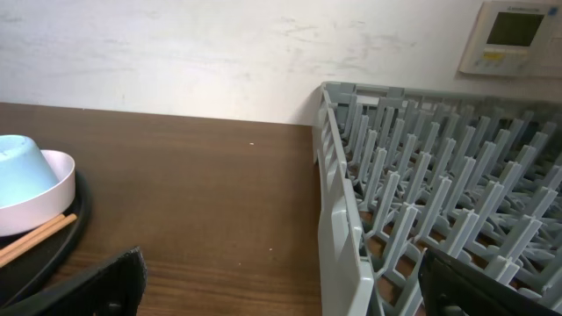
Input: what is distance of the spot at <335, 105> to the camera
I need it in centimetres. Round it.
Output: 57 cm
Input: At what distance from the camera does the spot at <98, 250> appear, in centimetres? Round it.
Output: 30 cm
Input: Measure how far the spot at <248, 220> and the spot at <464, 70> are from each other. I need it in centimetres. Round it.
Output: 52 cm
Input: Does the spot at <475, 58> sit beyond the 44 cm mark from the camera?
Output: yes
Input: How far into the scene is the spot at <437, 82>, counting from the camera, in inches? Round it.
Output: 23 in
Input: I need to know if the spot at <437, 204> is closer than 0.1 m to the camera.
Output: no
